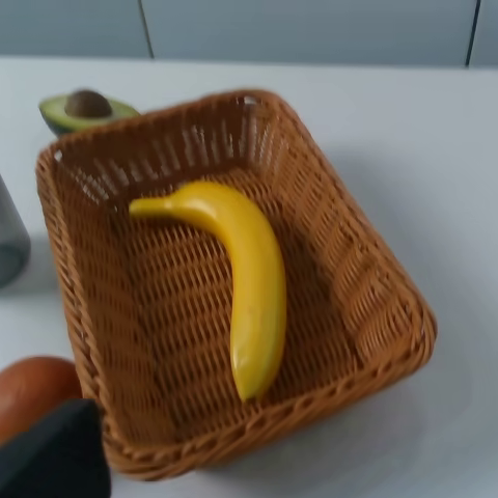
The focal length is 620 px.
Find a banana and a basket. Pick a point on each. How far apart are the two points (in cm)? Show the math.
Banana: at (246, 278), depth ≈ 41.6 cm
Basket: at (380, 281), depth ≈ 40.7 cm
Difference across the image ≈ 8.9 cm
Depth difference = 41.6 - 40.7 = 0.9 cm
Total distance = sqrt(difference across the image^2 + depth difference^2) = sqrt(8.9^2 + 0.9^2) = 8.9 cm
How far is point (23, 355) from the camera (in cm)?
43.6
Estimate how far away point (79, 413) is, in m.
0.11
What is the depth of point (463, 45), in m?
0.80
